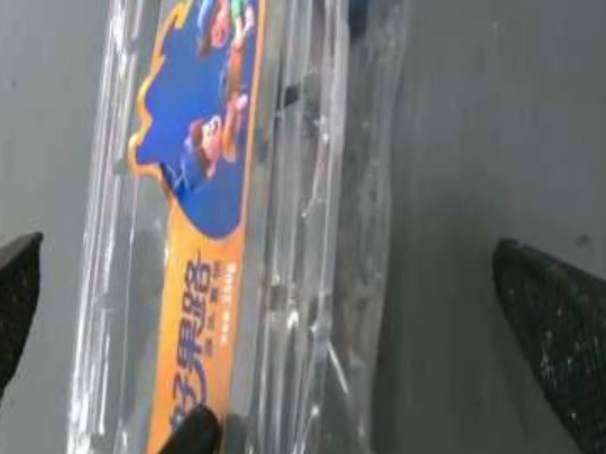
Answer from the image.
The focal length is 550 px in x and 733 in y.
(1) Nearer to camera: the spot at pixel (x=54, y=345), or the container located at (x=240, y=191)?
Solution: The container located at (x=240, y=191)
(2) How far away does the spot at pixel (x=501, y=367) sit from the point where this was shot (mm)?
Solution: ~135 mm
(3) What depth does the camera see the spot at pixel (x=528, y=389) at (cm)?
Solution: ~13.2 cm
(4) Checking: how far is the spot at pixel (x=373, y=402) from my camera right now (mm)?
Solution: ~149 mm
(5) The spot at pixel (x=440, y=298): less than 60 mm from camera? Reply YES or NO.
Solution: NO
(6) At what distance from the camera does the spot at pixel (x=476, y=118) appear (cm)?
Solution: ~14.9 cm
